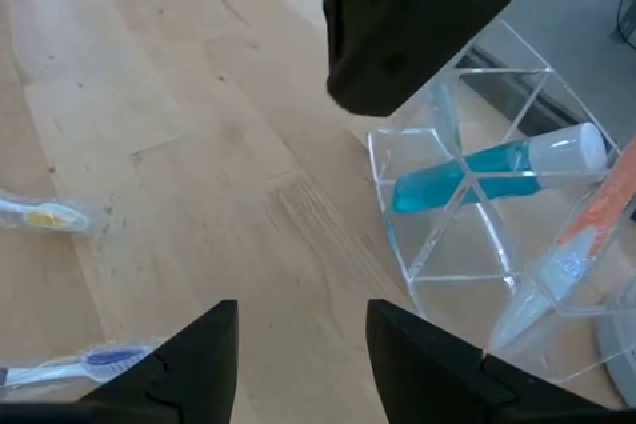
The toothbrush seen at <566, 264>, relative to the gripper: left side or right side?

Right for the toothbrush seen at <566, 264>.

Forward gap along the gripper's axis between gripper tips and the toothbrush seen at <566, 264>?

Around 5.2 cm to go.

